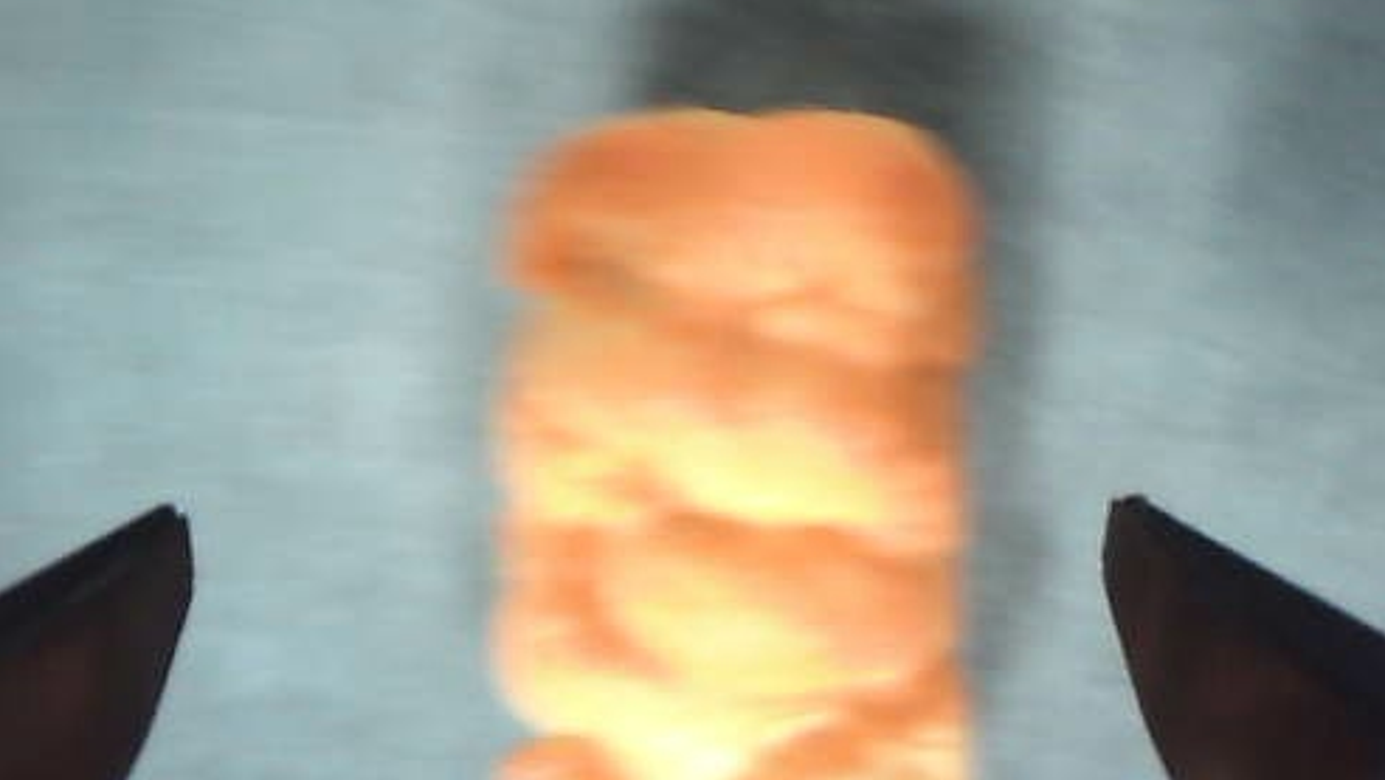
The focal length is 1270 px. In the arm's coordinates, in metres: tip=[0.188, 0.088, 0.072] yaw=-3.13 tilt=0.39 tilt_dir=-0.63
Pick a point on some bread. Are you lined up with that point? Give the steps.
Bread: at (738, 527)
Going straight down, the gripper lands at: (688, 506)
Offset right in the image ≈ 0.006 m
Offset up in the image ≈ -0.002 m
Image right, in the arm's axes = (cos(yaw), sin(yaw)) = (cos(-3.13), sin(-3.13)) = (-1.000, -0.012)
Image up, in the arm's axes = (-sin(yaw), cos(yaw)) = (0.012, -1.000)
Move = offset right × image right + offset up × image up = 0.006 × (-1.000, -0.012) + (-0.002) × (0.012, -1.000) = (-0.006, 0.002) m
Goal = tip + move = (0.188, 0.088) + (-0.006, 0.002) = (0.182, 0.090) m
Length of the move = √((-0.006)² + 0.002²) = 0.006 m
Lined up (within 0.02 m)? 0.006 < 0.02, so yes
